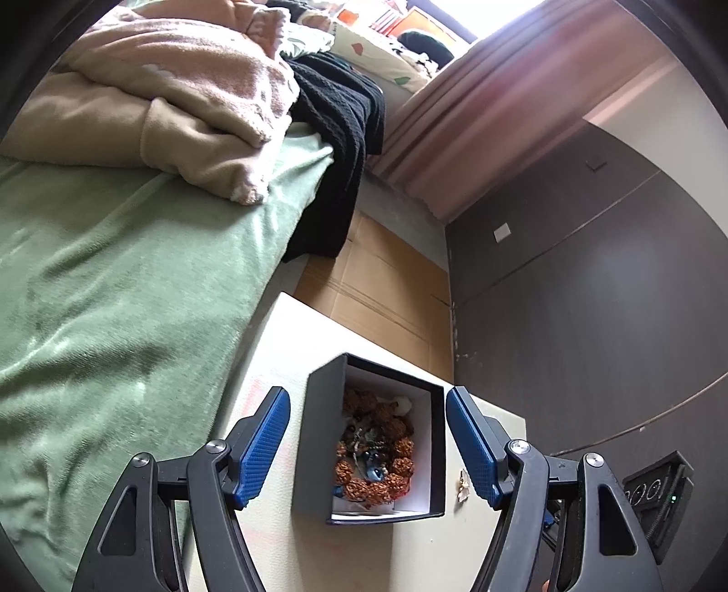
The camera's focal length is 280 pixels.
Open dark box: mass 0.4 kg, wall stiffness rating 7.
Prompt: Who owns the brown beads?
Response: Can't tell from the photo.

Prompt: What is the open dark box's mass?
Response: 0.4 kg

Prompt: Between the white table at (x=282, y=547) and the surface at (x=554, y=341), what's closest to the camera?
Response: white table at (x=282, y=547)

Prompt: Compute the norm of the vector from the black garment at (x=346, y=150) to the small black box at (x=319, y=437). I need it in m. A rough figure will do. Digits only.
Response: 0.51

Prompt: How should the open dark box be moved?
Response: Keep it upright and grip its sides gently so nothing spills out.

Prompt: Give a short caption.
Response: Open box of beads beside a bed

